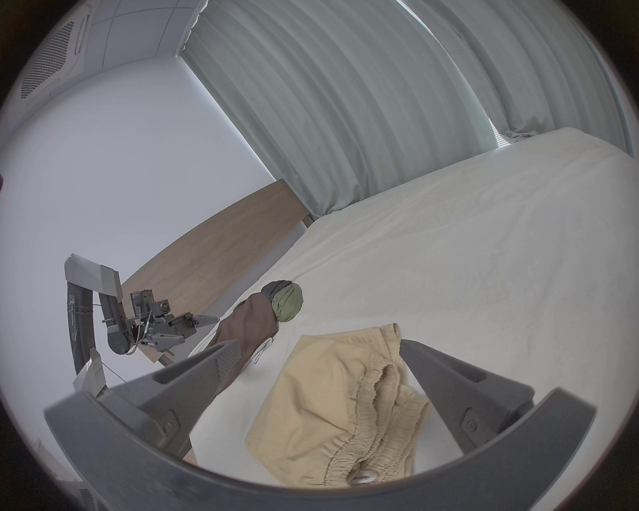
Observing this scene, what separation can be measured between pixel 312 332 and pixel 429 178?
3.078 ft

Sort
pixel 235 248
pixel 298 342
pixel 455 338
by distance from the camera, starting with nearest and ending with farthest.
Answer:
pixel 455 338
pixel 298 342
pixel 235 248

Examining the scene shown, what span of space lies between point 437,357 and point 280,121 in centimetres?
151.0

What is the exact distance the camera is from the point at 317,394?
213mm

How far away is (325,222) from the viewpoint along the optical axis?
1224 mm

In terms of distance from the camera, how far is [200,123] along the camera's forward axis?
999 millimetres

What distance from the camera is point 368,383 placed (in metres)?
0.171

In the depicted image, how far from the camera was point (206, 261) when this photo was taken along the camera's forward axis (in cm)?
87.5

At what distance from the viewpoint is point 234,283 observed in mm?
975

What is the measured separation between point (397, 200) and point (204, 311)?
3.764ft

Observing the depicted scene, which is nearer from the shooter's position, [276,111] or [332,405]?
[332,405]

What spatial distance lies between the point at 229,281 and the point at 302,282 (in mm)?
551

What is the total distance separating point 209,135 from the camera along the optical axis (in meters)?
1.047

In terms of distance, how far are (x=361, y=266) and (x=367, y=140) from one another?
35.20 inches

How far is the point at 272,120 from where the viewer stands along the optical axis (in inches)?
42.90

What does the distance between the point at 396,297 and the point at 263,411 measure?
1.028ft

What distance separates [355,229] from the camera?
0.761m

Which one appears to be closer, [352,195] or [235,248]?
[235,248]

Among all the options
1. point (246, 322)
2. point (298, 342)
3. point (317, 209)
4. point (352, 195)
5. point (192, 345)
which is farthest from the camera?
point (317, 209)

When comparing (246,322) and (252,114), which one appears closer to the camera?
(246,322)

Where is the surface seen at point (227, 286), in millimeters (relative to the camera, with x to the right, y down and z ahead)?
(-526, 175, 919)

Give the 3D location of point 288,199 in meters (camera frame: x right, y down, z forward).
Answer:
(-0.247, -0.473, 1.384)

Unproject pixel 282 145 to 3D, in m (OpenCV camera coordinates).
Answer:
(-0.287, -0.871, 1.200)
